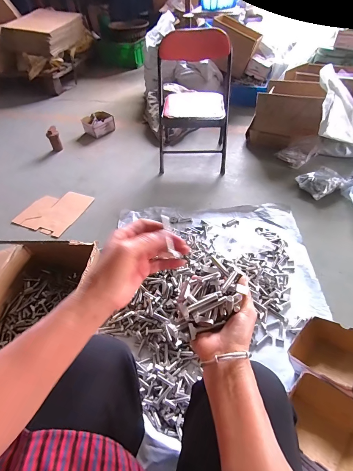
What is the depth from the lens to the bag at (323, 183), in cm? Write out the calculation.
Opposite edges: (303, 190), (336, 172)
Actual size parallel to the image plane ~ 16.7 cm
Apparent size = sqrt((336 - 303)**2 + (190 - 172)**2) = 38 px
Focal length ~ 260 px
Distance = focal length * actual size / apparent size = 260 * 16.7 / 38 = 114.3 cm
